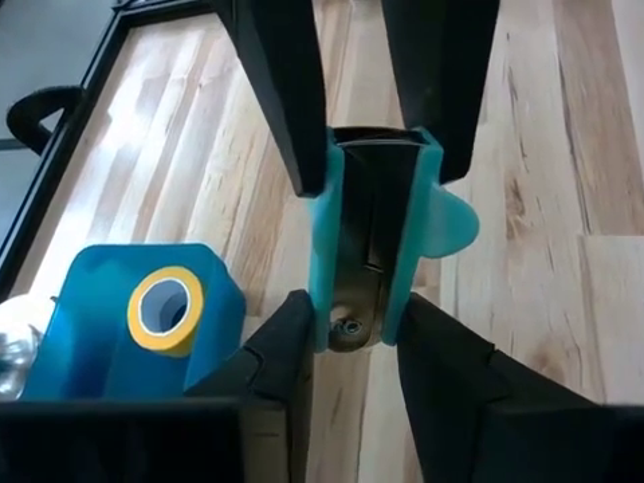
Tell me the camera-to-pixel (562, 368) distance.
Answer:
26.3 cm
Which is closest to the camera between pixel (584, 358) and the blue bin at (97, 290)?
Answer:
pixel (584, 358)
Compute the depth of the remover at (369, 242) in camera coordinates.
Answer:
8.4 cm
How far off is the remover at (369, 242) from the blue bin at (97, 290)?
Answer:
32.4 cm
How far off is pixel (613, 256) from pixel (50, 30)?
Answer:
321.8 cm
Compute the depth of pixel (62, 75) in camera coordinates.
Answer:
230.0 cm
